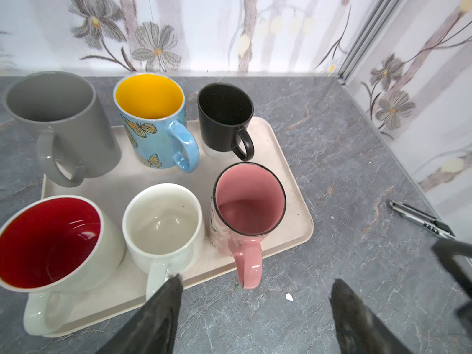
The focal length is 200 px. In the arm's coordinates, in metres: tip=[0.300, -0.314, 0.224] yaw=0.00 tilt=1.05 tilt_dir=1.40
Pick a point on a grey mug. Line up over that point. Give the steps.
Grey mug: at (52, 100)
Going straight down, the gripper lands at: (210, 300)
Gap right in the image ~ -0.225 m
Gap up in the image ~ 0.200 m
Image right, in the arm's axes = (cos(yaw), sin(yaw)) = (cos(0.00), sin(0.00)) = (1.000, 0.000)
Image up, in the arm's axes = (-sin(yaw), cos(yaw)) = (0.000, 1.000)
Move = gap right * image right + gap up * image up = -0.225 * (1.000, 0.000) + 0.200 * (0.000, 1.000) = (-0.225, 0.200) m
New position = tip + move = (0.300, -0.314) + (-0.225, 0.200) = (0.075, -0.114) m
Distance to move = sqrt((-0.225)**2 + 0.200**2) = 0.301 m
Lined up to begin with (within 0.02 m)? 0.301 >= 0.02, so no
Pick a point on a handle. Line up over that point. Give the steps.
Handle: at (192, 149)
Going straight down, the gripper lands at: (210, 300)
Gap right in the image ~ -0.052 m
Gap up in the image ~ 0.163 m
Image right, in the arm's axes = (cos(yaw), sin(yaw)) = (cos(0.00), sin(0.00)) = (1.000, 0.000)
Image up, in the arm's axes = (-sin(yaw), cos(yaw)) = (0.000, 1.000)
Move = gap right * image right + gap up * image up = -0.052 * (1.000, 0.000) + 0.163 * (0.000, 1.000) = (-0.052, 0.163) m
New position = tip + move = (0.300, -0.314) + (-0.052, 0.163) = (0.248, -0.151) m
Distance to move = sqrt((-0.052)**2 + 0.163**2) = 0.171 m
Lined up to begin with (within 0.02 m)? 0.171 >= 0.02, so no
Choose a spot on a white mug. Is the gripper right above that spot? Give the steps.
White mug: at (162, 219)
Going straight down, the gripper lands at: (210, 300)
Gap right in the image ~ -0.083 m
Gap up in the image ~ 0.100 m
Image right, in the arm's axes = (cos(yaw), sin(yaw)) = (cos(0.00), sin(0.00)) = (1.000, 0.000)
Image up, in the arm's axes = (-sin(yaw), cos(yaw)) = (0.000, 1.000)
Move = gap right * image right + gap up * image up = -0.083 * (1.000, 0.000) + 0.100 * (0.000, 1.000) = (-0.083, 0.100) m
New position = tip + move = (0.300, -0.314) + (-0.083, 0.100) = (0.217, -0.214) m
Distance to move = sqrt((-0.083)**2 + 0.100**2) = 0.130 m
Lined up (within 0.02 m)? 0.130 >= 0.02, so no
